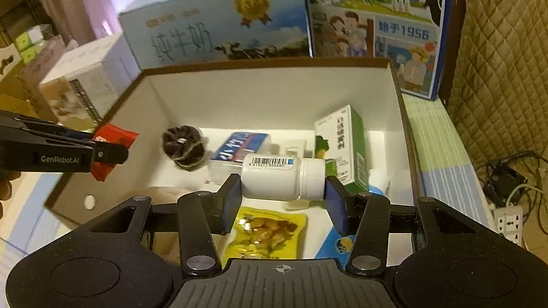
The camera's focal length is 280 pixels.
How about the white pill bottle at (280, 179), does it exceed 60 millimeters across?
no
The white box at (273, 87) and the white pill bottle at (280, 179): distance? A rough figure will do.
That's roughly 229 millimeters.
Longest side of the white pill bottle at (280, 179) — how long? A rough figure will do.
I make the white pill bottle at (280, 179) about 42 millimeters.
The white pill bottle at (280, 179) or the white box at (273, 87), farther from camera?
That's the white box.
